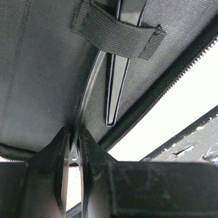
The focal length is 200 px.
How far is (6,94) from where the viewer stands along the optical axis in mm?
123

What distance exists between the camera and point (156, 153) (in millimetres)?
197

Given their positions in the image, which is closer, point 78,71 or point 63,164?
point 63,164

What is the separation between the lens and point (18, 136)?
0.157 meters

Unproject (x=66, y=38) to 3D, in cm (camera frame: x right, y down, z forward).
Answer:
(-2.2, -3.6, 9.9)

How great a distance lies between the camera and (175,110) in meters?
0.153

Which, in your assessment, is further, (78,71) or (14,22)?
(78,71)

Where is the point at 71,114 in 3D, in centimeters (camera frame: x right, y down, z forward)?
(-2.8, 0.4, 14.3)

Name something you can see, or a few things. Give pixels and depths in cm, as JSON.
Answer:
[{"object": "strap", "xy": [116, 34], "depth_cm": 9.8}]

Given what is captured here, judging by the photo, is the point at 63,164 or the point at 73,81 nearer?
the point at 63,164

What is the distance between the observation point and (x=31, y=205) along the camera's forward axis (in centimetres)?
4.2

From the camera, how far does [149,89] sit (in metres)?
0.140

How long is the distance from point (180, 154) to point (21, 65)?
0.165 metres

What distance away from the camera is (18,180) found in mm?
33

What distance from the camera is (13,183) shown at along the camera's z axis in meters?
0.031

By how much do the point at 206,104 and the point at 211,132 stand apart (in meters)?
0.035

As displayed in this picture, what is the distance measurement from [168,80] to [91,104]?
2.08 inches

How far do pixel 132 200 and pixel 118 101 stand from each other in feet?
0.359
